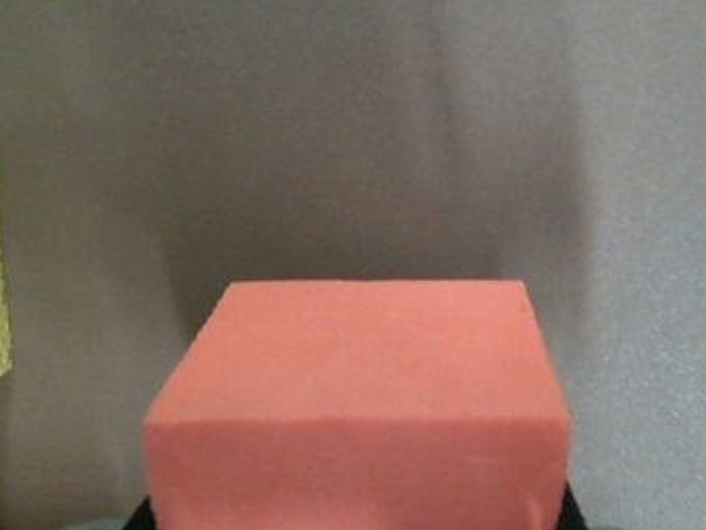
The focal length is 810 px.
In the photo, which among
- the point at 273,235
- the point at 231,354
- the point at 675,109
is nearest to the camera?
the point at 231,354

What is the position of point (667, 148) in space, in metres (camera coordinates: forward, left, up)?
(0.169, -0.069, 0.025)

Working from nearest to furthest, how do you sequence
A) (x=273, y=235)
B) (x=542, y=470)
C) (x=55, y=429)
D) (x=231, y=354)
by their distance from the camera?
1. (x=542, y=470)
2. (x=231, y=354)
3. (x=273, y=235)
4. (x=55, y=429)

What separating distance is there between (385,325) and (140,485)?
0.099 m

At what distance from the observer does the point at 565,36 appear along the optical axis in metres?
0.167

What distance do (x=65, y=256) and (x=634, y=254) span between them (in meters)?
0.133

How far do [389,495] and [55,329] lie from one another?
4.63 inches

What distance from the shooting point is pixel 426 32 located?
17.1cm

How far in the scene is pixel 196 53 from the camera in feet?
0.595

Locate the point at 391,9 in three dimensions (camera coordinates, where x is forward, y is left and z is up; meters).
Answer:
(0.172, -0.008, 0.056)

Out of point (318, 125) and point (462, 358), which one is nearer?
point (462, 358)

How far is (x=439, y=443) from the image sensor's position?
0.115 m

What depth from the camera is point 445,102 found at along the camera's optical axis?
0.573ft

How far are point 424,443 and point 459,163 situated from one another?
0.079 m

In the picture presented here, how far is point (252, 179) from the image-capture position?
186mm

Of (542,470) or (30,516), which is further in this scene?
(30,516)

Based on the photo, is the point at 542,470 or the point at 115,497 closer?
the point at 542,470

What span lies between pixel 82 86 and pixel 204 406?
0.328ft

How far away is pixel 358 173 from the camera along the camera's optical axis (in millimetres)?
182

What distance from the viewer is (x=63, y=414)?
0.689ft

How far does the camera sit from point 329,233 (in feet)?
0.611

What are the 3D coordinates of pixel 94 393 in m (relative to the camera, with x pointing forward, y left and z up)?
(0.207, 0.063, -0.031)

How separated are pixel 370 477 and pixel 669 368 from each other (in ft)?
0.311
